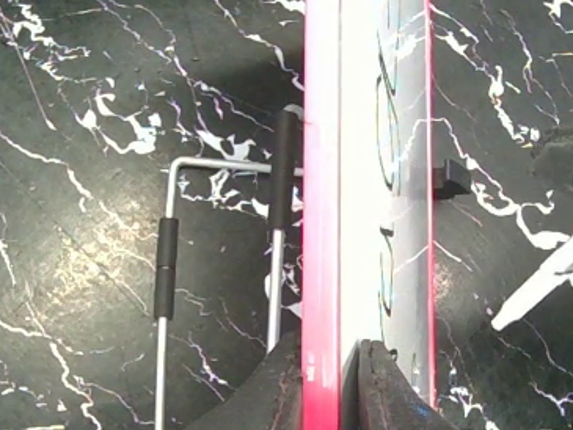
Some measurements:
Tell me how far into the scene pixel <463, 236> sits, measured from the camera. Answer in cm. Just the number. 41.2
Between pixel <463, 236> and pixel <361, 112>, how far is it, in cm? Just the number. 29.2
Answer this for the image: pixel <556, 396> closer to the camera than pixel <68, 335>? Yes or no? no
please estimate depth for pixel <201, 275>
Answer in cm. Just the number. 37.0
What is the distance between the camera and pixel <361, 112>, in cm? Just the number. 13.8
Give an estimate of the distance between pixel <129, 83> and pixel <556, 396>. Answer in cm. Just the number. 31.4
